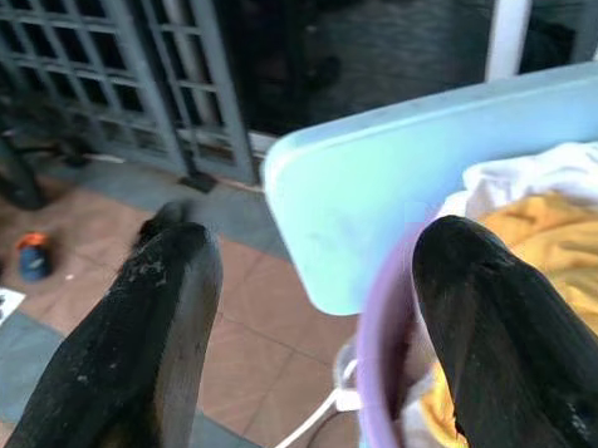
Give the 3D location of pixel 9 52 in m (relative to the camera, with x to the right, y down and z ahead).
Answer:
(-0.779, -0.463, 1.337)

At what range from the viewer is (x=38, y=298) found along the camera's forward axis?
1117mm

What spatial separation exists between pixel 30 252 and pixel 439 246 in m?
1.230

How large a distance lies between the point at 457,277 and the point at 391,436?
220mm

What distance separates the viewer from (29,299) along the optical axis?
1117 millimetres

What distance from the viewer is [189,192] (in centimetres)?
127.9

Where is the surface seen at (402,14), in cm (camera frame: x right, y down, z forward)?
(19.8, -40.4, 97.8)

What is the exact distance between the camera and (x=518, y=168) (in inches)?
15.37

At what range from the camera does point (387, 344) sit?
1.041 feet

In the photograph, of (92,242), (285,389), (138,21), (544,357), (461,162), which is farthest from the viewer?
(92,242)

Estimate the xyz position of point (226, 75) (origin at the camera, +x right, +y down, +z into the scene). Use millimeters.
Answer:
(-152, -311, 1060)

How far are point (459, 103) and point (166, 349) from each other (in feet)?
1.193

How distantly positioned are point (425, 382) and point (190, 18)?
3.128 ft

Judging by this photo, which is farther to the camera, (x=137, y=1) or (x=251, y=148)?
(x=251, y=148)

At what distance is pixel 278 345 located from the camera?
977 mm

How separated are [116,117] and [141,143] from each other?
91 mm

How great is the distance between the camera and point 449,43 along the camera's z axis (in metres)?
0.976

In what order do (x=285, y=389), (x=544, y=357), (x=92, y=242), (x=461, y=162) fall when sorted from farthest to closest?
(x=92, y=242) → (x=285, y=389) → (x=461, y=162) → (x=544, y=357)

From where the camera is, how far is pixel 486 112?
1.271 ft

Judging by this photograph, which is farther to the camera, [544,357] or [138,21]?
[138,21]

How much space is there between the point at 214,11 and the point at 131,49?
23.9cm

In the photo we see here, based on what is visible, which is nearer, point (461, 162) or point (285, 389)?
point (461, 162)

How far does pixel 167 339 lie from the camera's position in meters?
0.066
